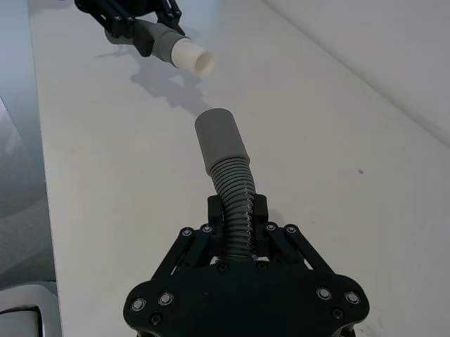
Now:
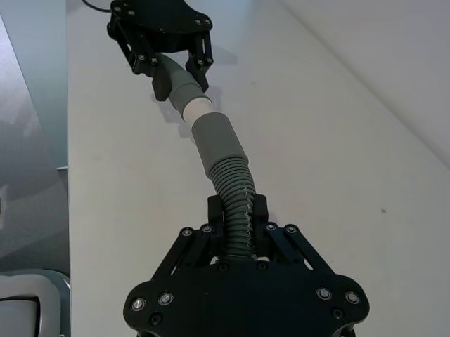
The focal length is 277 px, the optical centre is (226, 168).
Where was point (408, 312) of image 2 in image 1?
[384, 258]
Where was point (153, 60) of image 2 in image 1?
moved
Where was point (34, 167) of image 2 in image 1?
[20, 182]
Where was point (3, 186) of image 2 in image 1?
out of view
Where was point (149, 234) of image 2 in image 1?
[130, 213]
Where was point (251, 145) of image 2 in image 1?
hidden
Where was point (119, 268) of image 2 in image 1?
[103, 246]
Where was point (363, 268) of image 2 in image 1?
[340, 224]
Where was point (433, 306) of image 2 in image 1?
[407, 250]
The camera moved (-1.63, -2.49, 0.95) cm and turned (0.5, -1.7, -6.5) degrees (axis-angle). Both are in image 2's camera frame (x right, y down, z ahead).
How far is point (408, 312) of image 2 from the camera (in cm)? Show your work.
Same point in image 1: (384, 258)
Lens distortion: small
Corrected for the turn = (384, 258) rotated by (-0.5, 1.7, 6.5) degrees = (384, 280)
Shift in y = 280 - 312 = -32 px
Pixels from centre = 280 - 168 = 112 px
Depth = (focal length × move down - pixels from centre × move ahead) / shift = (277 × (-2.49) - 112 × 0.95) / (-32) = (-689.73 - 106.4) / (-32) = -796.13 / (-32) = 24.9 cm
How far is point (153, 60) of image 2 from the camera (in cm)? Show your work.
Same point in image 1: it moved, so can't triangulate
Depth by eye ≈ 22.7 cm
